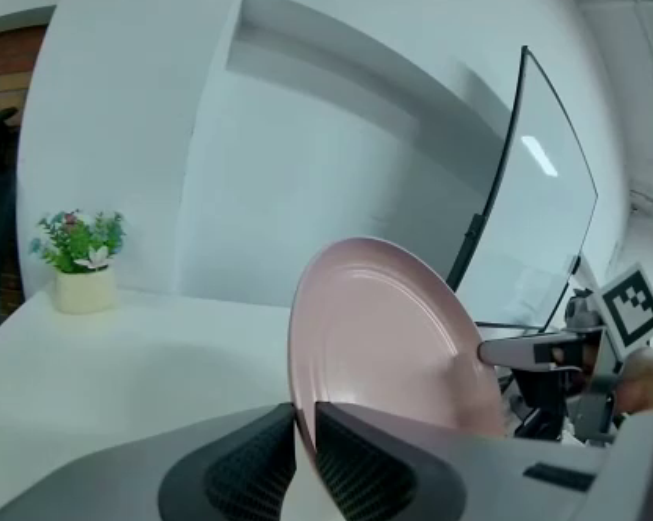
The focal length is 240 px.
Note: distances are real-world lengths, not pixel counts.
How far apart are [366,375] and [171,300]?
47.6 cm

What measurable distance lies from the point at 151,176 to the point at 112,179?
0.08 m

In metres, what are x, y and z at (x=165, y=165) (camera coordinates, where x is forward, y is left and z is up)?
(0.392, 0.308, 0.195)

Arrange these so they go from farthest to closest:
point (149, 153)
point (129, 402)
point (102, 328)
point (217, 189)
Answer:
point (217, 189)
point (149, 153)
point (102, 328)
point (129, 402)

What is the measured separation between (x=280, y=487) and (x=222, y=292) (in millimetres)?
700

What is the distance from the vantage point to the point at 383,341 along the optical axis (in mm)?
168

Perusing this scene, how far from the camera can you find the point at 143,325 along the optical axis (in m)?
0.34

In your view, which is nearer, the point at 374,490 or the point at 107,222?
the point at 374,490

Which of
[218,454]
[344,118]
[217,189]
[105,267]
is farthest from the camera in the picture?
[344,118]

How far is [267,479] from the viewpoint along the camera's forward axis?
6.7cm

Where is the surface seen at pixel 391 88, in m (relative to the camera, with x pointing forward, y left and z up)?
(0.692, -0.219, 0.561)

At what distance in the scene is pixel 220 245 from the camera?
0.65 meters

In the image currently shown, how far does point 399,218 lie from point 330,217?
0.28m

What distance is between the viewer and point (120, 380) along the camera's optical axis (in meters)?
0.23

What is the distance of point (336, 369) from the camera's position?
0.461 feet

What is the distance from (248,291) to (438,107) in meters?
0.89

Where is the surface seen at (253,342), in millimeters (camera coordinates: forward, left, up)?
(415, 137, -156)

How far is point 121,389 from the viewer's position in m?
0.21

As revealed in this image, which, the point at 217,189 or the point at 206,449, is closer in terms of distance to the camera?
the point at 206,449

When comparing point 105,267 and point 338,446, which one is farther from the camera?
point 105,267

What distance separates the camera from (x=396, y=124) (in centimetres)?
74.0

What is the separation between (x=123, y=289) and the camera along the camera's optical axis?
1.353 feet

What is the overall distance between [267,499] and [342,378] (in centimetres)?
8.4
